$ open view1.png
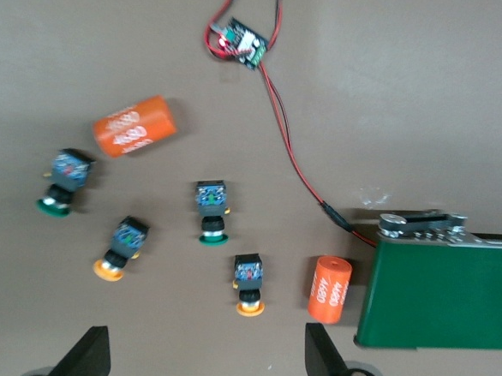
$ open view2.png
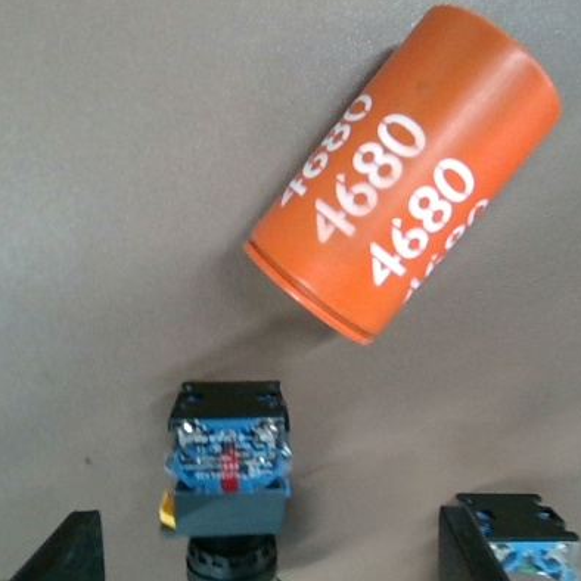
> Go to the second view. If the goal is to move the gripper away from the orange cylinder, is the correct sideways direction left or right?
left
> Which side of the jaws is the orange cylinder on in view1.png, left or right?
left
